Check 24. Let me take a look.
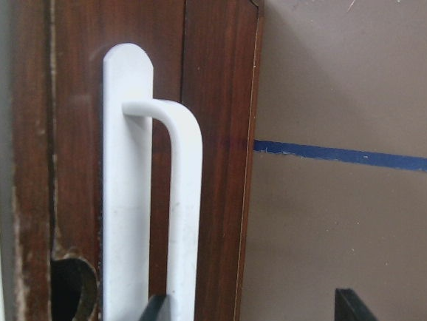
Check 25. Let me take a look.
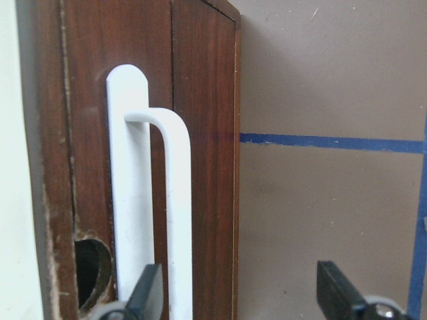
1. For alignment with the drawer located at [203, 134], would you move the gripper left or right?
Left, judging by the image.
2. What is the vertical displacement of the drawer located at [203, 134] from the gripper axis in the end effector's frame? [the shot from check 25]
The drawer located at [203, 134] is 70mm up.
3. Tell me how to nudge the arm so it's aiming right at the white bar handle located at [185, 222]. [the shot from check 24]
Correction is 27mm to the left and 43mm up.
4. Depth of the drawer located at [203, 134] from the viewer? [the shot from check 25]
Its depth is about 240mm.
